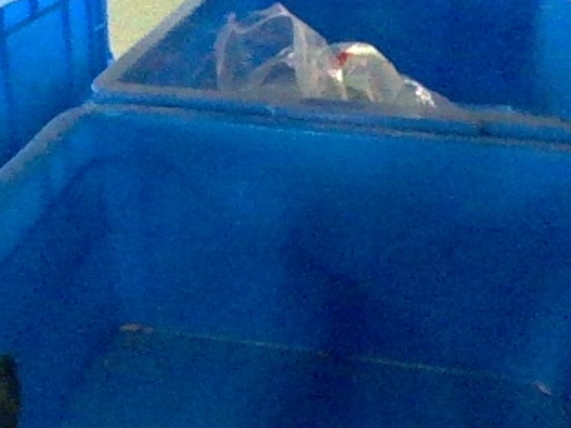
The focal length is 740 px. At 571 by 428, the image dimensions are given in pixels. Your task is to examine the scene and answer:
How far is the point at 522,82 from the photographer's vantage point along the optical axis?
0.824 meters

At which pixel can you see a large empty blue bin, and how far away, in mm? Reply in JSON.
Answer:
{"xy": [376, 235], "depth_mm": 429}

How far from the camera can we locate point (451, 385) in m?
0.449

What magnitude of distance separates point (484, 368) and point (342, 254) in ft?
0.372

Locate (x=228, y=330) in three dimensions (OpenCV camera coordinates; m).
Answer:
(-0.037, 0.076, 0.477)

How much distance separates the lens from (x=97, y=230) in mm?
437

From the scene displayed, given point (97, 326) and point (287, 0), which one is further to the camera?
point (287, 0)

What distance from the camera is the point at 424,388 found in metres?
0.446

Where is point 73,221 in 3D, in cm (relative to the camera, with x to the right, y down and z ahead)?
(-11.8, 0.4, 40.5)

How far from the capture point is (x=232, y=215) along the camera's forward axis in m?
0.438

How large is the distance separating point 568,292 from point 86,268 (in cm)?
27.4

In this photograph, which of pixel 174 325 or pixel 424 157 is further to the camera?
pixel 174 325

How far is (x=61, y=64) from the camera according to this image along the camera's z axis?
0.776 meters

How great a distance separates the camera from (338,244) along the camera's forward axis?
1.432ft

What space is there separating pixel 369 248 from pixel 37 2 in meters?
0.460

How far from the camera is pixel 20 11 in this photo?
67.3cm

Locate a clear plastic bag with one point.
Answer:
[320,61]

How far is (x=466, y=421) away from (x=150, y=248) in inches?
8.42

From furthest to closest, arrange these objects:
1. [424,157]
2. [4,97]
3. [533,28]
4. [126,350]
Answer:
[533,28] → [4,97] → [126,350] → [424,157]
